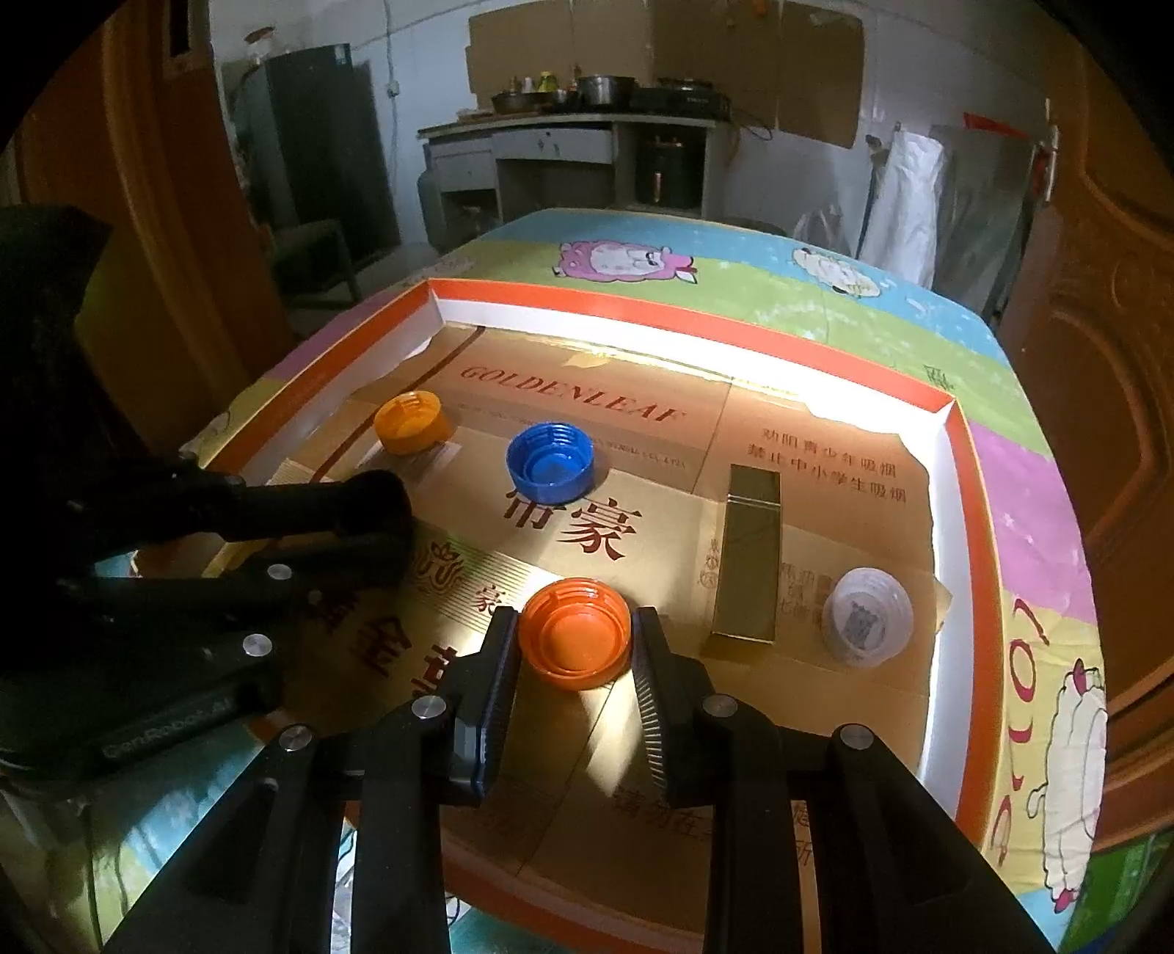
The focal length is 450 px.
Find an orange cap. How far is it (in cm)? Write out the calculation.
Pixel: (574, 643)
Edges: (574, 577), (574, 691)
Apparent size = 691 − 577 = 114 px
Physical size ≈ 3.1 cm
Depth = focal length × physical size ÷ apparent size = 450 × 3.1 ÷ 114 = 12.2 cm
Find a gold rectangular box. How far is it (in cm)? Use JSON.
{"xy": [750, 558], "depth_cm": 12.1}
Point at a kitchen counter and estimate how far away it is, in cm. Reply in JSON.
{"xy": [573, 140], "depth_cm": 120.6}
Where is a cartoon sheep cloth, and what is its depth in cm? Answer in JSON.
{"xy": [734, 272], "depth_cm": 30.8}
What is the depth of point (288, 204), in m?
1.639
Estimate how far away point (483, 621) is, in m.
0.134
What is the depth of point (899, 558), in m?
0.137
